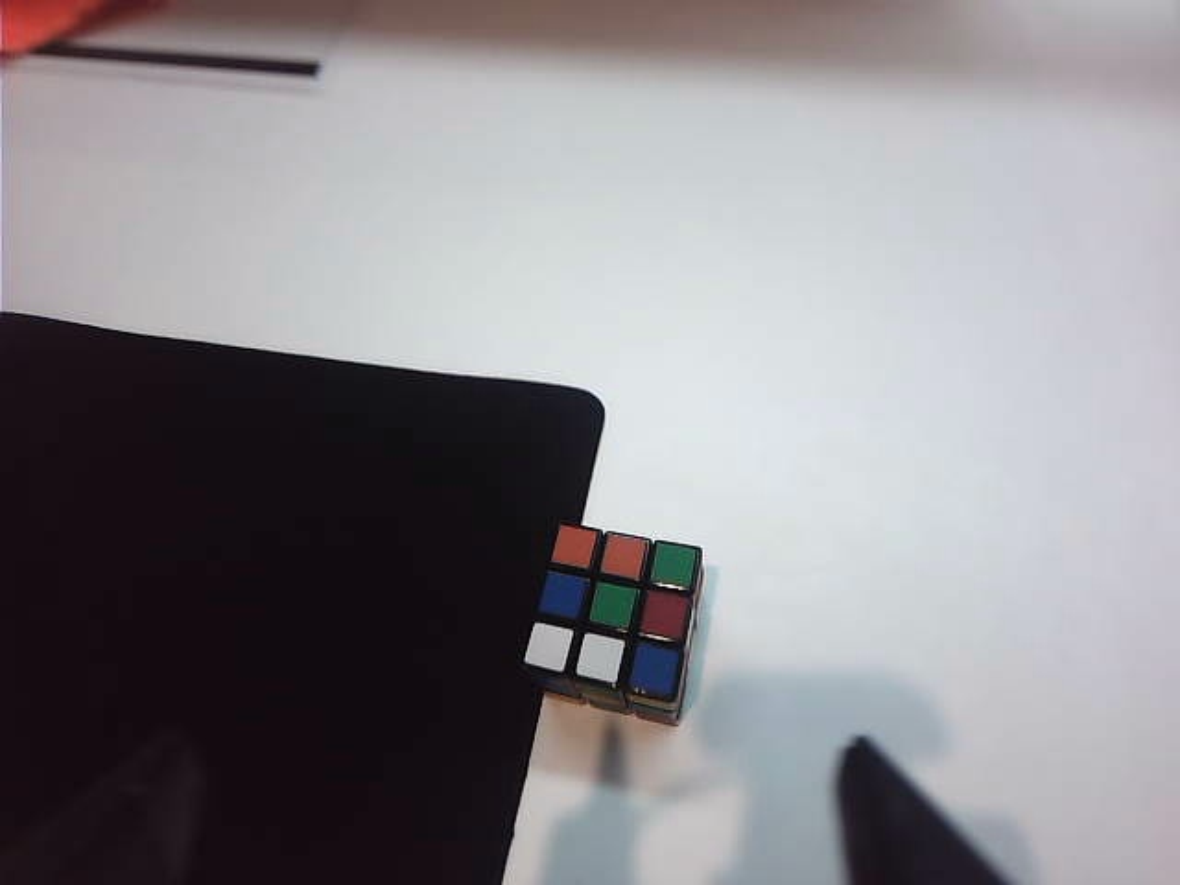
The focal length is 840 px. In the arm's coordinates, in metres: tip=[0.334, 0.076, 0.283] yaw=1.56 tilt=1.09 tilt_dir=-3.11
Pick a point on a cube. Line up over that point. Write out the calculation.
Cube: at (620, 594)
Going straight down, the gripper lands: below the image
Error right in the image ≈ -0.001 m
Error up in the image ≈ 0.092 m
Image right, in the arm's axes = (cos(yaw), sin(yaw)) = (cos(1.56), sin(1.56)) = (0.011, 1.000)
Image up, in the arm's axes = (-sin(yaw), cos(yaw)) = (-1.000, 0.011)
Move = error right × image right + error up × image up = -0.001 × (0.011, 1.000) + 0.092 × (-1.000, 0.011) = (-0.092, 0.000) m
Target = tip + move = (0.334, 0.076) + (-0.092, 0.000) = (0.242, 0.076) m
Distance to move = √((-0.092)² + 0.000²) = 0.092 m
Already lined up (within 0.02 m)? 0.092 ≥ 0.02, so no
